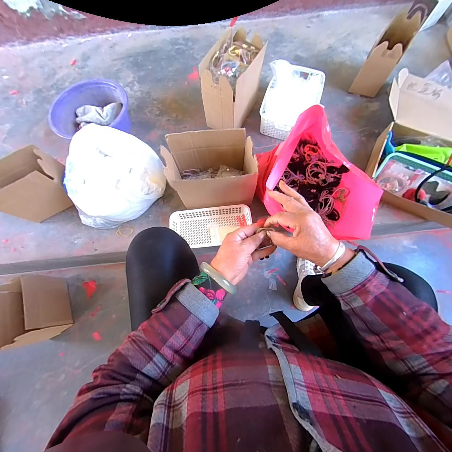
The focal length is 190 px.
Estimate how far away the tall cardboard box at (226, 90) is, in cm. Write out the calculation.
Edge pixels: (239, 28), (219, 129)
Physical size ≈ 38.3 cm
Size in pixels = √((239 − 219)² + (129 − 28)²) = 103 px
Depth = focal length × physical size ÷ size in pixels = 190 × 38.3 ÷ 103 = 70.7 cm
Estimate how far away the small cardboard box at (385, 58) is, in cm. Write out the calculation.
Edge pixels: (418, 11), (362, 96)
Physical size ≈ 41.1 cm
Size in pixels = √((418 − 362)² + (96 − 11)²) = 102 px
Depth = focal length × physical size ÷ size in pixels = 190 × 41.1 ÷ 102 = 76.6 cm
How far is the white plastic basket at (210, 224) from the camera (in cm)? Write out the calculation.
Edge pixels: (169, 227), (252, 218)
Physical size ≈ 28.2 cm
Size in pixels = √((252 − 169)² + (227 − 218)²) = 83 px
Depth = focal length × physical size ÷ size in pixels = 190 × 28.2 ÷ 83 = 64.6 cm
